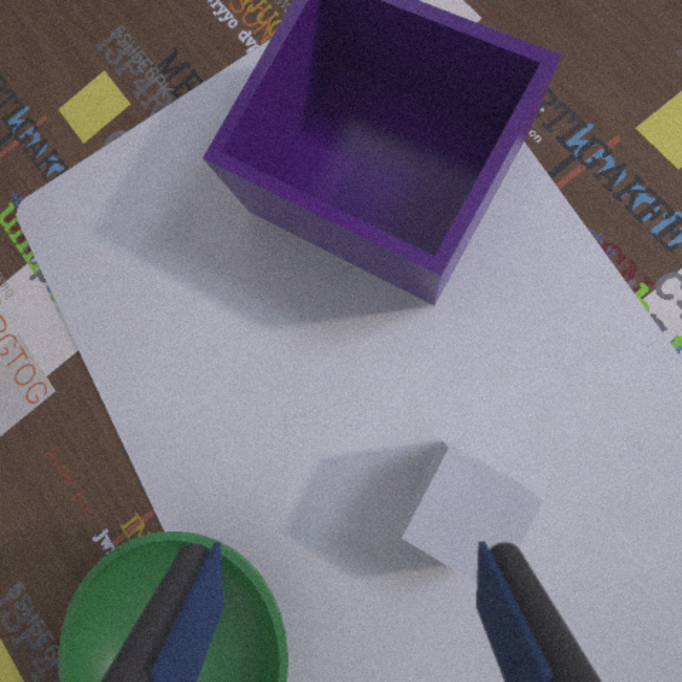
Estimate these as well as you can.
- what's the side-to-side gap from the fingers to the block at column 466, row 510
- Right by 3.8 centimetres.
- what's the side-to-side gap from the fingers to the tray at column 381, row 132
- Right by 1.4 centimetres.
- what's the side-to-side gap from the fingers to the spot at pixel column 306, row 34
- Left by 1.6 centimetres.
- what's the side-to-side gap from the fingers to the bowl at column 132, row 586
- Left by 8.6 centimetres.
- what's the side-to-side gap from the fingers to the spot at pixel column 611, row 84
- Right by 10.9 centimetres.
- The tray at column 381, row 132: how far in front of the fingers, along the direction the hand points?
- 13.6 centimetres.
